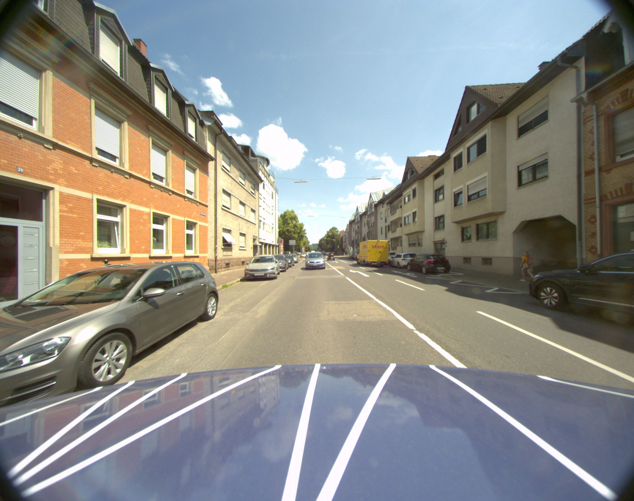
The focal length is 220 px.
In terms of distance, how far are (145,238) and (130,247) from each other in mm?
843

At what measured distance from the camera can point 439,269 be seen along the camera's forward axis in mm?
15184

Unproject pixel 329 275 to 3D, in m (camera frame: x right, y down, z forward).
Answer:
(0.86, 1.67, 16.41)

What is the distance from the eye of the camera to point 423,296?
8960 mm

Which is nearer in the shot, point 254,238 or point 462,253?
point 462,253

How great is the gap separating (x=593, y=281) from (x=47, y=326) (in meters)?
9.53

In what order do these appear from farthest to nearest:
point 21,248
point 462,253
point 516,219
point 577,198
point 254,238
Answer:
point 254,238, point 462,253, point 516,219, point 577,198, point 21,248

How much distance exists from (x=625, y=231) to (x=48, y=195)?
61.8 feet

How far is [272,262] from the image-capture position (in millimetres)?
15797

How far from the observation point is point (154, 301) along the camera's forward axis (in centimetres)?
341

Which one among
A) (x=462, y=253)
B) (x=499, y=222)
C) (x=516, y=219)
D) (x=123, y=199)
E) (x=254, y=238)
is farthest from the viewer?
(x=254, y=238)

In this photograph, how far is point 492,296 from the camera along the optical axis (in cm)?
919

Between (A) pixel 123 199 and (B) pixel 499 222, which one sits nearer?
(A) pixel 123 199

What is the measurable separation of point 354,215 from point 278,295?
209 feet

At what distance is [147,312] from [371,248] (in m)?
20.6

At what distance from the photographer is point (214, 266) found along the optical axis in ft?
50.4

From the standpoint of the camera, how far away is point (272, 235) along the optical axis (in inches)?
1342

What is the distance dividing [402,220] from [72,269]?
110 feet

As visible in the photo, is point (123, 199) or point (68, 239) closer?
point (68, 239)

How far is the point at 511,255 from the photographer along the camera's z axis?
12943mm

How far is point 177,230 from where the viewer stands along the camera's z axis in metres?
11.6

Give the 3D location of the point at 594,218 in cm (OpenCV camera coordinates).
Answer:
(1100, -136, 885)

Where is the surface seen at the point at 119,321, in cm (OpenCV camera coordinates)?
(-259, 88, 290)
